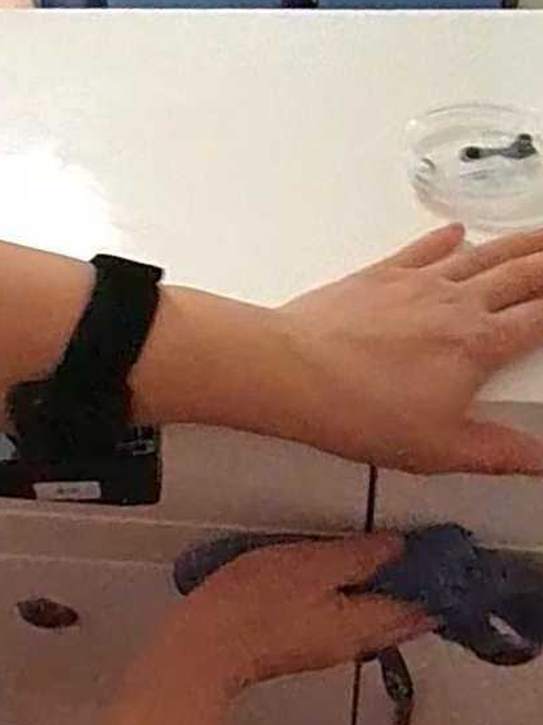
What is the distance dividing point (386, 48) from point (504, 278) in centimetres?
29.0

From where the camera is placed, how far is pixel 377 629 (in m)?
0.361

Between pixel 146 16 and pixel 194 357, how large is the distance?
0.368 m

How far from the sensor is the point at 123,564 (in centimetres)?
44.5

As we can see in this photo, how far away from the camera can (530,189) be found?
0.374m

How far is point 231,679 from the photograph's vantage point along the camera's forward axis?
1.076ft

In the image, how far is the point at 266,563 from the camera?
13.74 inches

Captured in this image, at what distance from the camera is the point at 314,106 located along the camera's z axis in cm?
58.1

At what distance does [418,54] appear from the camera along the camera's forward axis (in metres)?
0.542

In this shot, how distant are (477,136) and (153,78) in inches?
10.69

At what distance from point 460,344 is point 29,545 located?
0.273 metres

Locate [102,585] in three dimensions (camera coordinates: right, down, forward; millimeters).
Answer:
(-97, 126, 465)

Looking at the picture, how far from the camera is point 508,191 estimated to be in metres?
0.374

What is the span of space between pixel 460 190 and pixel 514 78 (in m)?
0.230

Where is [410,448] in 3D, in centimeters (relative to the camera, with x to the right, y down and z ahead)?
(5.1, 3.1, 29.2)

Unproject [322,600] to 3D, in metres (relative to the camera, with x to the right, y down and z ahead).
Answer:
(0.022, 0.101, 0.347)

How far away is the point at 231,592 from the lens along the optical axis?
344 mm

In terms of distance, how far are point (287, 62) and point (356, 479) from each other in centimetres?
32.7
